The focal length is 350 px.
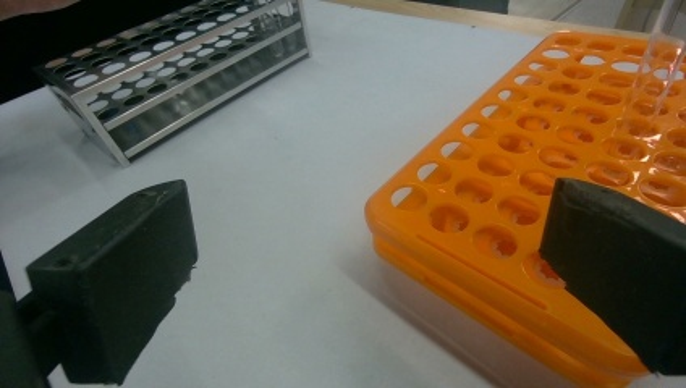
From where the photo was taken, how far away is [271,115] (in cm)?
34.1

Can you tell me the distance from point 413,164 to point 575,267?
0.12 meters

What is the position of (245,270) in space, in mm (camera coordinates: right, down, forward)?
(-60, 48, 217)

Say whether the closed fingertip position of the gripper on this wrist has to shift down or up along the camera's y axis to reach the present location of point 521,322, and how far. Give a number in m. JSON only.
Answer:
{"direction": "down", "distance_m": 0.043}

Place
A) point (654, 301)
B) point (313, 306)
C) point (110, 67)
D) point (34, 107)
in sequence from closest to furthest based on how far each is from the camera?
point (654, 301) < point (313, 306) < point (110, 67) < point (34, 107)

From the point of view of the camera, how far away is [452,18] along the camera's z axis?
493 mm

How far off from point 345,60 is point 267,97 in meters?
0.10

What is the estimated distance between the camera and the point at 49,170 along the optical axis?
1.066ft

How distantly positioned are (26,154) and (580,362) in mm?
475

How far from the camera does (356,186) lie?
0.839ft

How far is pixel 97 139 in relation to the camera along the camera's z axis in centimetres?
31.0

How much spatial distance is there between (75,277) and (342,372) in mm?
141

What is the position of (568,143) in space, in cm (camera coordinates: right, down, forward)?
(12.2, -2.7, 18.8)

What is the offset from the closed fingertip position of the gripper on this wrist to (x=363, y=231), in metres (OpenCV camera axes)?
(0.004, 0.018, 0.113)

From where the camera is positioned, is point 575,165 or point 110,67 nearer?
point 575,165

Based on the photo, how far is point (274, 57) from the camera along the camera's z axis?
0.39 meters

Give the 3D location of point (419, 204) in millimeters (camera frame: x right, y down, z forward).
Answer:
(38, 5, 175)

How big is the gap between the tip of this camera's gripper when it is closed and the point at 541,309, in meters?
0.07

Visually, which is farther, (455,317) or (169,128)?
(169,128)

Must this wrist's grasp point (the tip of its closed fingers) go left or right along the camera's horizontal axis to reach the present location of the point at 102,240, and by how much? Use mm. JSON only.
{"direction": "left", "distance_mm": 50}

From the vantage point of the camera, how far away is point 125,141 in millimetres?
307

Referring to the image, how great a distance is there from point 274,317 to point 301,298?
18 millimetres

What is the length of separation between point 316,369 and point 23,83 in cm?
59.0

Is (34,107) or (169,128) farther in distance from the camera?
(34,107)

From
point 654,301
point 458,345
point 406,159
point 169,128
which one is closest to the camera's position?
point 654,301

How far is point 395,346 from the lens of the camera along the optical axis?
17.2 cm

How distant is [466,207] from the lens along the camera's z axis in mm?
164
